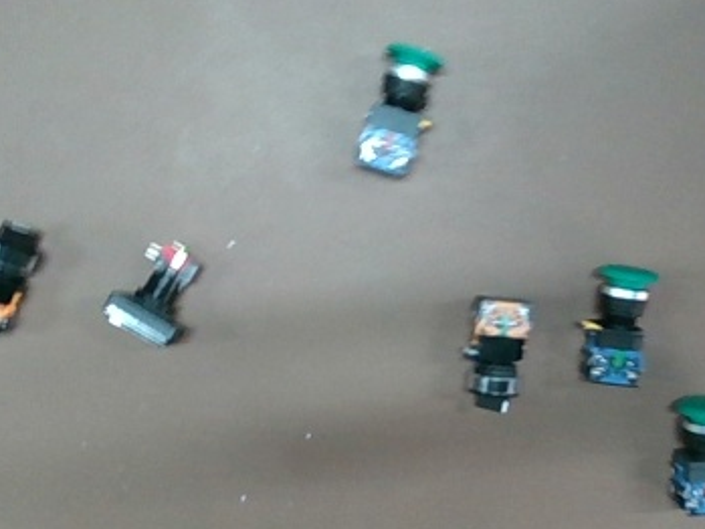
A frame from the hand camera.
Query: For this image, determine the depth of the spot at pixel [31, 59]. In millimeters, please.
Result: Estimated at 533 mm.
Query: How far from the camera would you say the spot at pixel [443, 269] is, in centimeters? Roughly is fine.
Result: Approximately 54 cm.
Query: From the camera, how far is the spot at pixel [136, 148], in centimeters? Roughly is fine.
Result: Roughly 54 cm.
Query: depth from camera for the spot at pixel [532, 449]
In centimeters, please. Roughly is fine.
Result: It's about 55 cm away.
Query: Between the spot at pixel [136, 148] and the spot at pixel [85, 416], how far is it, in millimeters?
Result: Straight line: 194 mm.
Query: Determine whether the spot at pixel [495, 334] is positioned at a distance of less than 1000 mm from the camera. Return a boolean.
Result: true
